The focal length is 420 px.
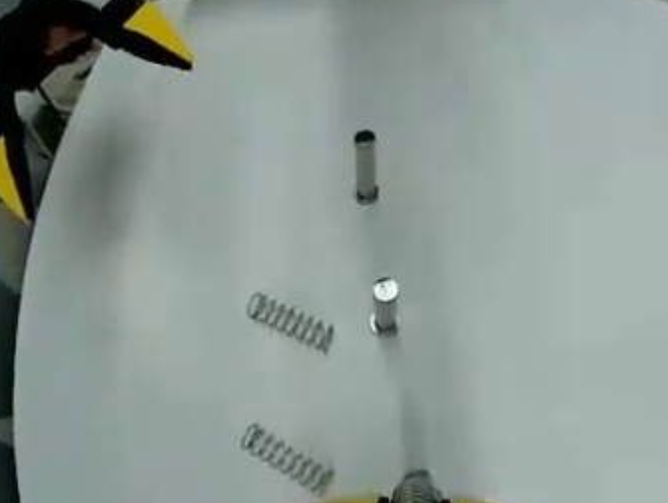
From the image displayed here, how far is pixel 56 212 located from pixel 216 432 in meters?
0.24

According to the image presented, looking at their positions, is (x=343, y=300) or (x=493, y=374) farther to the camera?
(x=343, y=300)

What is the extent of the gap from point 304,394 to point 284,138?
182 millimetres

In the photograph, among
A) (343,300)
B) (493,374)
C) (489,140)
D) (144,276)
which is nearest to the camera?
(493,374)

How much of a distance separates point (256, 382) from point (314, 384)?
3.4cm

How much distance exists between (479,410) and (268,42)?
35.5 cm

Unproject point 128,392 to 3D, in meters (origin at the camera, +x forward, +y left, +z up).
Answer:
(0.236, 0.134, -0.082)

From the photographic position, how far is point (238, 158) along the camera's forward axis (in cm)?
30.2

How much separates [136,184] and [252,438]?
0.689 feet

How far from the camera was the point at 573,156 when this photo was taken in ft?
0.92

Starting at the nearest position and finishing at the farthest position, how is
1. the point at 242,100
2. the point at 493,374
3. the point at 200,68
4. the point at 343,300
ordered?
the point at 493,374 → the point at 343,300 → the point at 242,100 → the point at 200,68

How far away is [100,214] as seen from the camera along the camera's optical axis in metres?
0.30

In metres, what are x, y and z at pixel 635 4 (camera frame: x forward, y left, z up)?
(0.396, -0.380, 0.364)

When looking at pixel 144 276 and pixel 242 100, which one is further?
pixel 242 100

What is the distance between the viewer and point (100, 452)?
22.0cm

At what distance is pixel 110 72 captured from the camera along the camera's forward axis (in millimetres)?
382

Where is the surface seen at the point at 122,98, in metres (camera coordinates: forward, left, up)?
(0.357, 0.209, 0.153)

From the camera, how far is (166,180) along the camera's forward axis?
0.990 feet

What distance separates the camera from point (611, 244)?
9.73 inches

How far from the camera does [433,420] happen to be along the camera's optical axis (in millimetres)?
212

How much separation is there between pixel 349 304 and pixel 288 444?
0.09 m

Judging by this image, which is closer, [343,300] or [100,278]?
[343,300]

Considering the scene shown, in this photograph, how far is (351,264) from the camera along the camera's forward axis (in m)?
0.26
